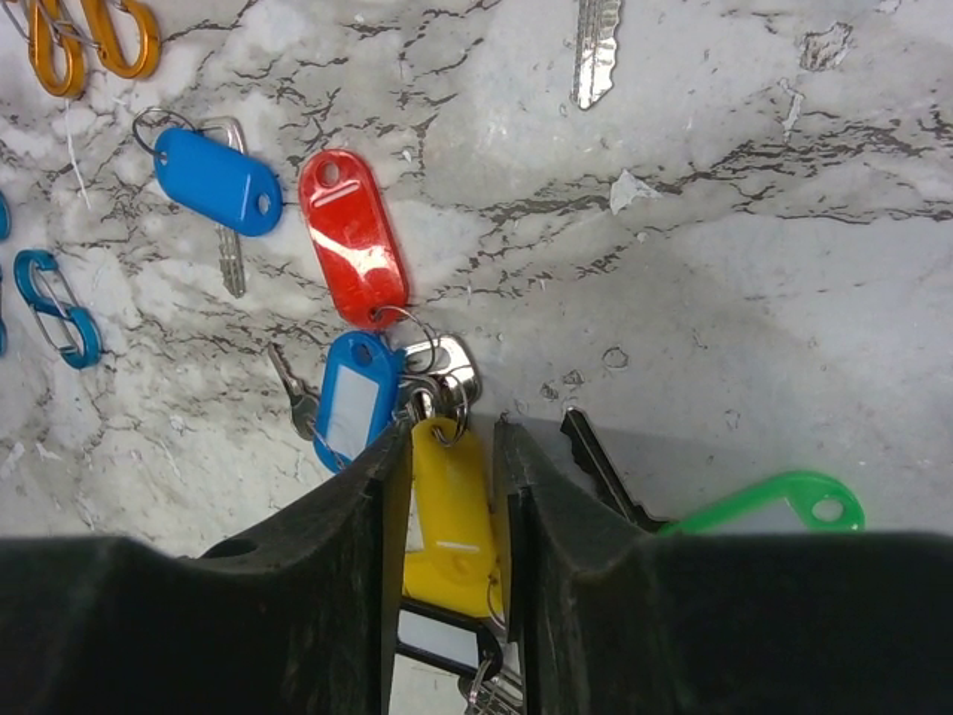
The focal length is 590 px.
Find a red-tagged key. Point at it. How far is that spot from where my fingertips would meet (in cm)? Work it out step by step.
Where the fingertips would meet: pixel (452, 432), depth ≈ 14.9 cm
Red-tagged key: pixel (343, 207), depth ≈ 15.4 cm
Forward = object depth - fingertip depth = 15.4 - 14.9 = 0.5 cm
Right of the fingertips ≈ -2.9 cm
Down from the fingertips ≈ -5.8 cm
Total distance = sqrt(forward^2 + right^2 + down^2) = sqrt(0.5^2 + (-2.9)^2 + (-5.8)^2) = 6.5 cm
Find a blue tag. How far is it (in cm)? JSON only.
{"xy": [203, 175], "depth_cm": 17.1}
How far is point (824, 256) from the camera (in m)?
0.113
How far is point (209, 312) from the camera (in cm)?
19.2
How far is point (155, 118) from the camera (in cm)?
18.2
